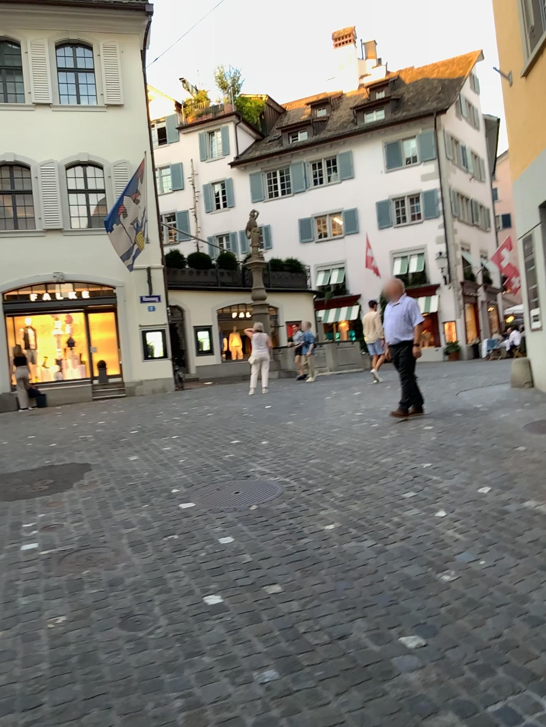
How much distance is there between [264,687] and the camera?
225 cm

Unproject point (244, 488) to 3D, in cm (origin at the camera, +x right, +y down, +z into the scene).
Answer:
(-21, 105, 479)

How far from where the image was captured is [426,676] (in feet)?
7.45

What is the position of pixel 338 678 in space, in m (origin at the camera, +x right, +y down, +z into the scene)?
(0.25, 1.22, 2.29)

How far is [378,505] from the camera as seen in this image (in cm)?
414

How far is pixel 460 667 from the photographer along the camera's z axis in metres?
2.31

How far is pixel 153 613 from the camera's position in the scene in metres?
2.82

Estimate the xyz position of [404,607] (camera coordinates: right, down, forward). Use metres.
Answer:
(0.60, 1.15, 2.76)

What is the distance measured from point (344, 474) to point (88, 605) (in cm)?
252

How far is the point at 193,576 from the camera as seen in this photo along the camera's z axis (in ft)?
10.5

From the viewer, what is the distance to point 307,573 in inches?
125

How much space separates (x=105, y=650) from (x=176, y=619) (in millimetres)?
347

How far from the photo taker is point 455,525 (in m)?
3.69

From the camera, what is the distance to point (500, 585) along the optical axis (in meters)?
2.92
